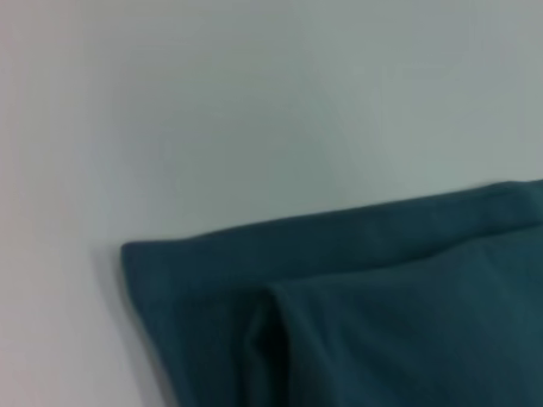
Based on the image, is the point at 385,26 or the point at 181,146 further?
the point at 385,26

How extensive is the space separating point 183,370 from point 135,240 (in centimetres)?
4.6

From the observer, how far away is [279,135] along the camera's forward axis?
11.20 inches

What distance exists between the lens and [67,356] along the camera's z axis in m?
0.207

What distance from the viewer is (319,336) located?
22.9 cm

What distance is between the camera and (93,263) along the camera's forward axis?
22.5cm

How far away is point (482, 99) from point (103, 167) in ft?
0.636

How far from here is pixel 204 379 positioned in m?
0.216

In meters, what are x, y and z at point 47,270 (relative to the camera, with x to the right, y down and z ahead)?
(-0.067, 0.020, 0.218)

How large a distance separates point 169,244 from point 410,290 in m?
0.087

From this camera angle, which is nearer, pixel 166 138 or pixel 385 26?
pixel 166 138

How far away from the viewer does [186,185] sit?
254mm

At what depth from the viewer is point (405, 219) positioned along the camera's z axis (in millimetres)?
280

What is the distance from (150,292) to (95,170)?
4.8cm

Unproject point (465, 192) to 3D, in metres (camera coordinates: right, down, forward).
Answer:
(0.081, -0.005, 0.304)

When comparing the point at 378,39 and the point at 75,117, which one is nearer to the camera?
the point at 75,117

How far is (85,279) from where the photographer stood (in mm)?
221
